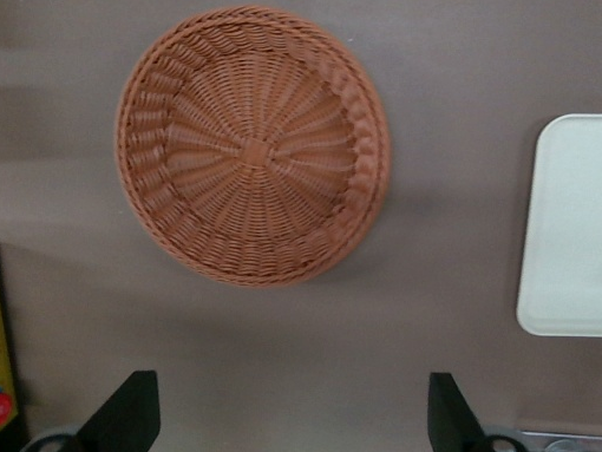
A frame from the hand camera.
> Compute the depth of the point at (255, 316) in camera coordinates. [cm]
The camera is 59.9 centimeters from the point at (255, 316).
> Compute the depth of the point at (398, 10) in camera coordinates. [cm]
The camera is 47.8 centimeters from the point at (398, 10).
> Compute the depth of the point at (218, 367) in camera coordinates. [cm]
The camera is 62.7 centimeters from the point at (218, 367).
